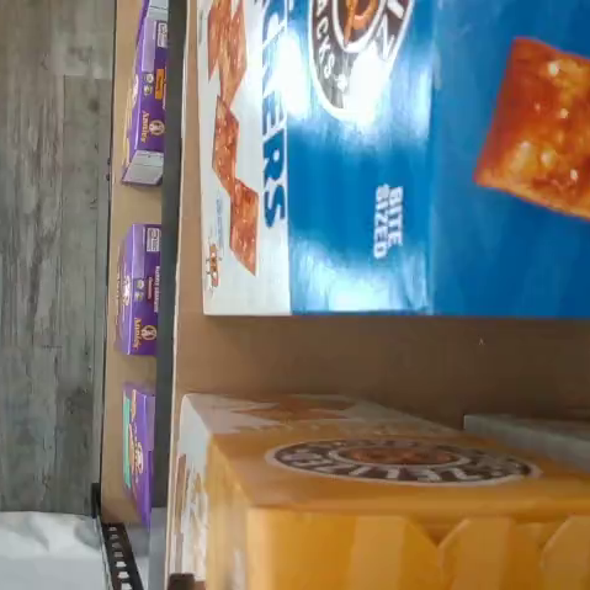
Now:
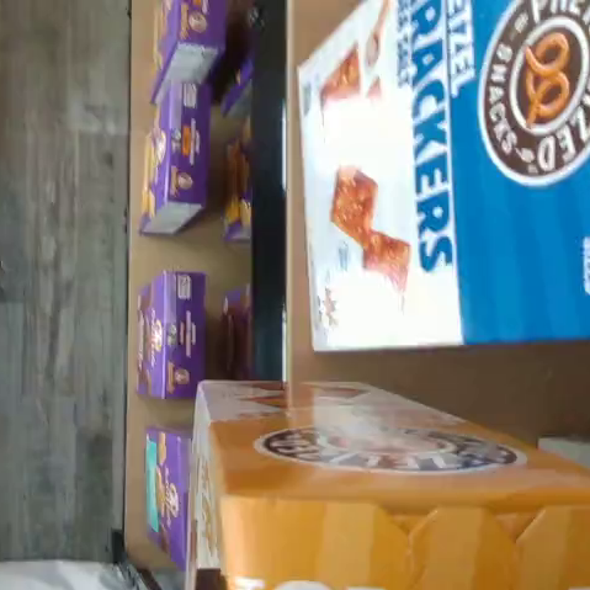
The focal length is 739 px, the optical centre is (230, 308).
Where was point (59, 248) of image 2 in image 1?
[41, 198]
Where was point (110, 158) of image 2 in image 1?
[95, 103]
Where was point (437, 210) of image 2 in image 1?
[276, 153]
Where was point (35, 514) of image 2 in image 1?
[13, 466]
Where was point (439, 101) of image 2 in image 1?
[280, 18]
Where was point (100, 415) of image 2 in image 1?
[81, 369]
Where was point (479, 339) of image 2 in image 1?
[301, 309]
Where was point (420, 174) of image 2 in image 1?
[266, 110]
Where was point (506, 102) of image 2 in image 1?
[329, 15]
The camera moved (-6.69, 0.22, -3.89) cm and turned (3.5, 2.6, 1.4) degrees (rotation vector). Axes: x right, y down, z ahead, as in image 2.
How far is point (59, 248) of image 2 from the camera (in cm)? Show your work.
Same point in image 1: (41, 198)
Lens distortion: small
Without the rotation = (41, 198) rotated by (-3.5, -2.6, -1.4) degrees = (4, 248)
Parallax in x = 4 - 59 = -55 px
Pixels from centre = 4 - 230 = -226 px
Depth = (focal length * move right - pixels from centre * move ahead) / parallax = (739 * (-6.69) - (-226) * (-3.89)) / (-55) = (-4943.91 - 879.14) / (-55) = -5823.05 / (-55) = 105.9 cm
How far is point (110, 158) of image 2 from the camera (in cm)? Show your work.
Same point in image 1: (95, 103)
Lens distortion: small
Without the rotation = (95, 103) rotated by (-3.5, -2.6, -1.4) degrees = (58, 153)
Parallax in x = 58 - 110 = -52 px
Pixels from centre = 58 - 230 = -172 px
Depth = (focal length * move right - pixels from centre * move ahead) / parallax = (739 * (-6.69) - (-172) * (-3.89)) / (-52) = (-4943.91 - 669.08) / (-52) = -5612.99 / (-52) = 107.9 cm
